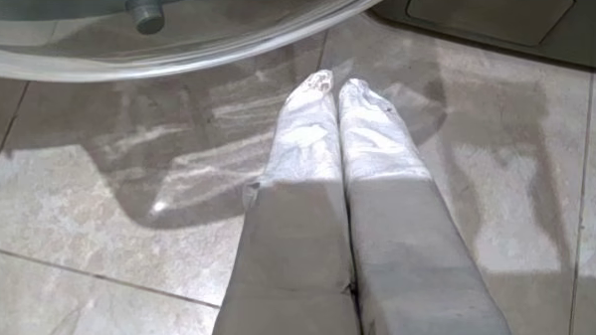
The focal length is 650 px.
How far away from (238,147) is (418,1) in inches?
10.59

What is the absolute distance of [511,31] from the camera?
2.480 ft

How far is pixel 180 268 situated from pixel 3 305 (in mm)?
189

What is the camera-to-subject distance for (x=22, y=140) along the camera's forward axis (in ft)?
2.39

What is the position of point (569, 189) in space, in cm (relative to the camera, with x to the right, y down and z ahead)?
(31.5, 2.5, 76.3)

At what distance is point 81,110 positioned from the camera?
74.8cm

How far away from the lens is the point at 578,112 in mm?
793

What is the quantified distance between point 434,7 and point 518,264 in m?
0.31

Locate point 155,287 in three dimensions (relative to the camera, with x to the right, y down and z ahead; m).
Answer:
(-0.153, 0.129, 0.694)

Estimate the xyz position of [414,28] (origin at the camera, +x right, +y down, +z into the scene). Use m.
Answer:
(0.144, -0.174, 0.806)

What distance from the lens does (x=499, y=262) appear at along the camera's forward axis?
0.73 meters

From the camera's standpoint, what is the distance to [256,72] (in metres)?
0.79

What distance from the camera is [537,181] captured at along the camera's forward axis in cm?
76.3

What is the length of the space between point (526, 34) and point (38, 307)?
0.62 meters

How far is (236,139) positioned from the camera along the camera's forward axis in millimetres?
758

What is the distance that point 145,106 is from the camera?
2.490ft
